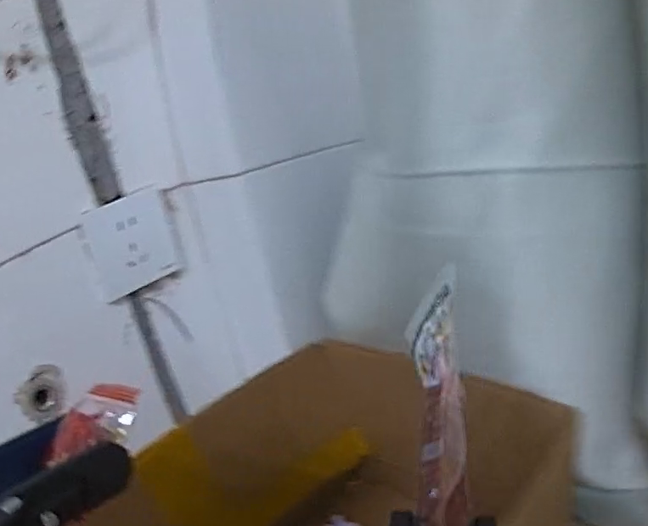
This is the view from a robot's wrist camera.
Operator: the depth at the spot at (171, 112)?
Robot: about 0.488 m
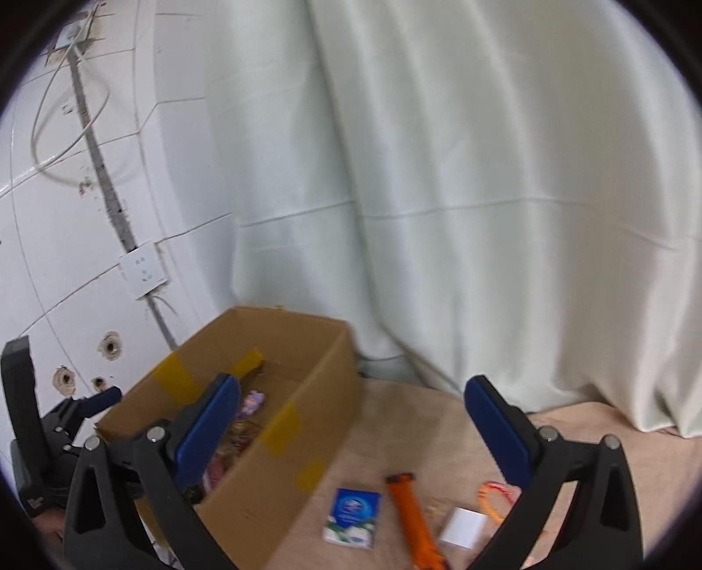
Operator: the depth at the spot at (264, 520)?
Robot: about 0.201 m
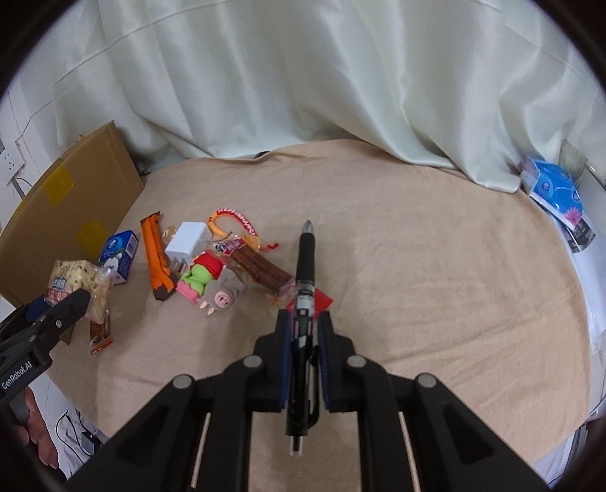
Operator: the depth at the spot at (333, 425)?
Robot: about 0.131 m
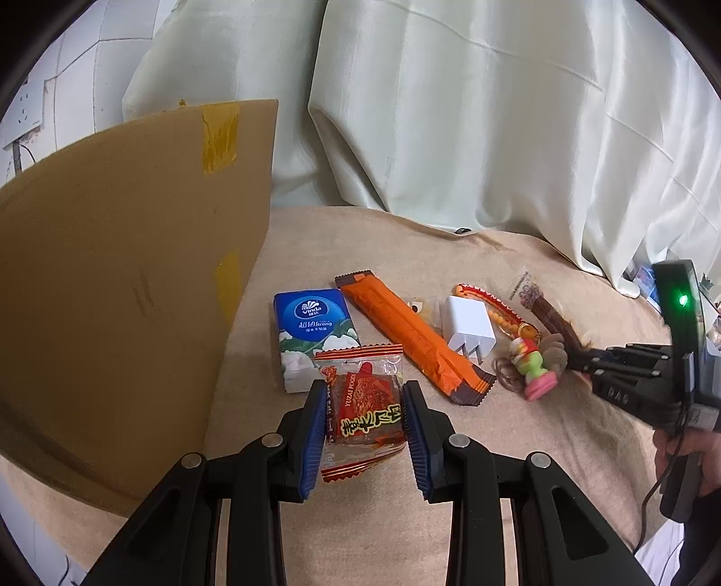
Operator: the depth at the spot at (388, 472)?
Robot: about 0.144 m
